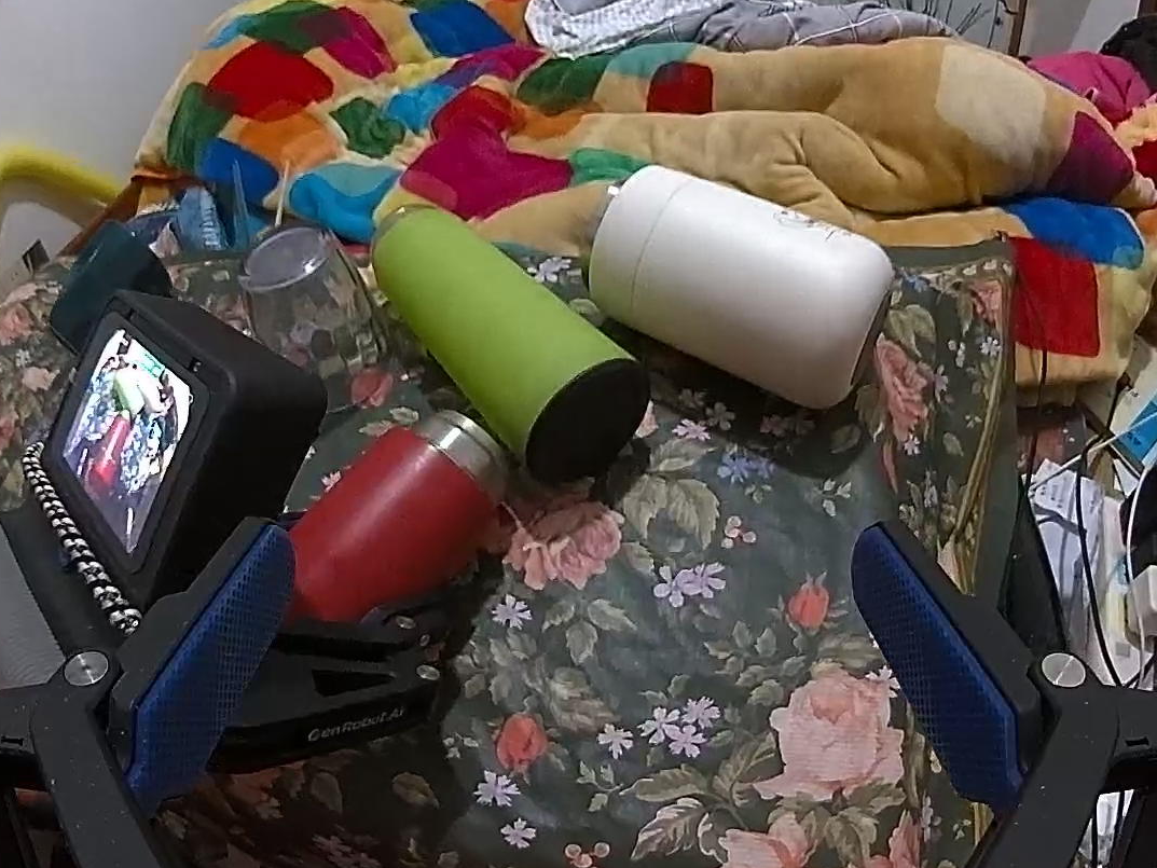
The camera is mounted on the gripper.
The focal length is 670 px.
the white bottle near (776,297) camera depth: 10.9 inches
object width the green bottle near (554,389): 2.4 inches
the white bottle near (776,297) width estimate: 3.2 inches
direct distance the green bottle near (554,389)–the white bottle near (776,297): 4.1 inches
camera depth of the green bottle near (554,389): 10.2 inches
